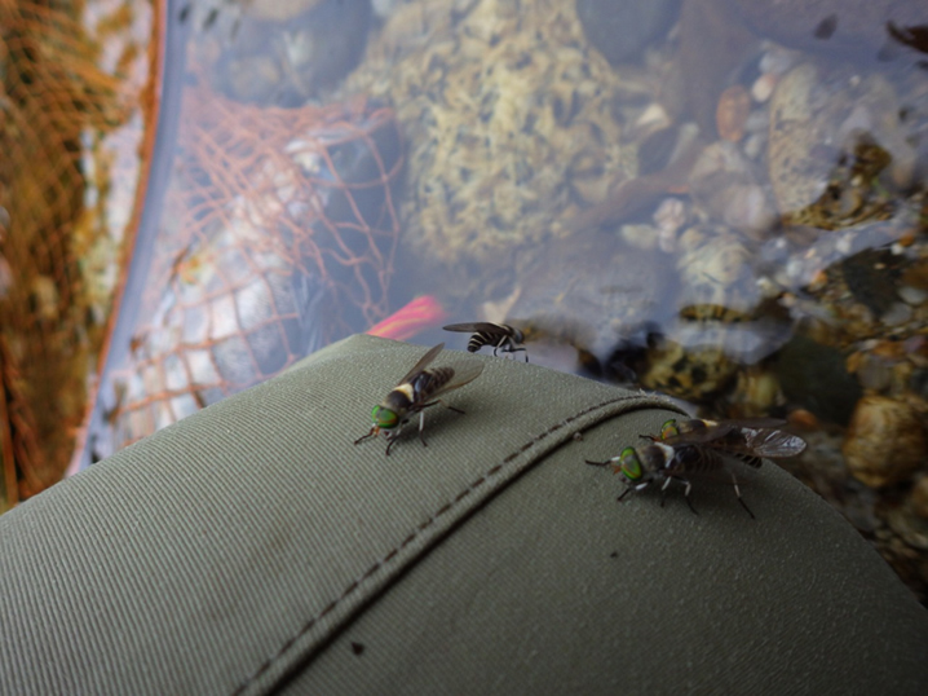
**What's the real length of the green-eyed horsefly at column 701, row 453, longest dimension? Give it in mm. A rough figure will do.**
20mm

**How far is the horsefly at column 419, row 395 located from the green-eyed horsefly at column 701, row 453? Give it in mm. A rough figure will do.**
28mm

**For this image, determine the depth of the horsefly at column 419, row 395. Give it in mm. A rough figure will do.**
78mm

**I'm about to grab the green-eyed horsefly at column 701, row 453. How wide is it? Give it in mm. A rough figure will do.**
9mm

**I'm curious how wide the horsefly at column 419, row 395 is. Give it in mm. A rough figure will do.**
7mm

